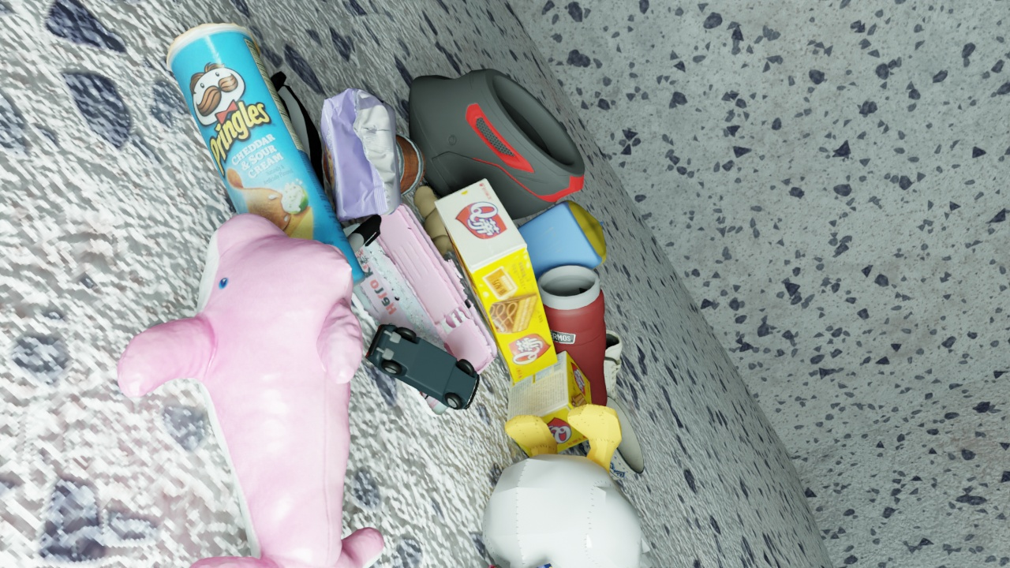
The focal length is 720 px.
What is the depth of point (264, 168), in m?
0.543
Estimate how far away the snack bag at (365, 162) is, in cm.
63.0
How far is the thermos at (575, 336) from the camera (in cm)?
94.0
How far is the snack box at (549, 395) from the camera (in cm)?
86.2
